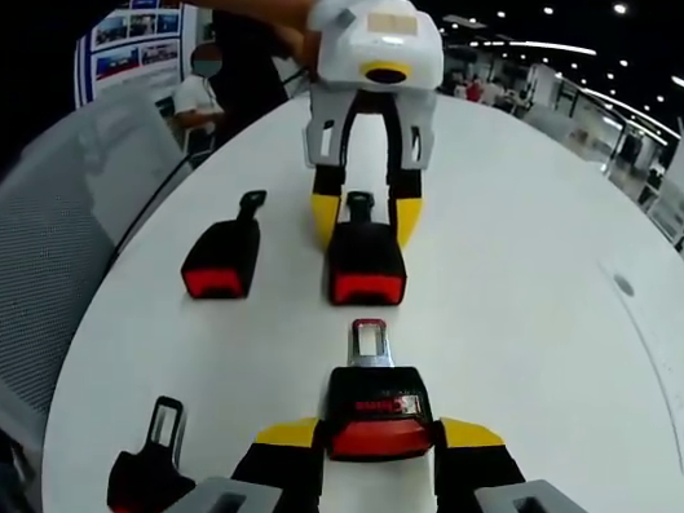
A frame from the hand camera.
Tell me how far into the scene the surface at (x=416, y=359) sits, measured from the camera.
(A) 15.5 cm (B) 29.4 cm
A
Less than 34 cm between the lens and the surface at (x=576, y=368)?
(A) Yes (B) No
A
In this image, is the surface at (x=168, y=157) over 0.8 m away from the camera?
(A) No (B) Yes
A
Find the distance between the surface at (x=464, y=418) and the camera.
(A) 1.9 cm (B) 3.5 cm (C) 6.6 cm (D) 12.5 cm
D
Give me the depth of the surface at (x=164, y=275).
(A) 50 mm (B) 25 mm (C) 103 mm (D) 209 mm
D
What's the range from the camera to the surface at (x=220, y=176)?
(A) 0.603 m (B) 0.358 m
B
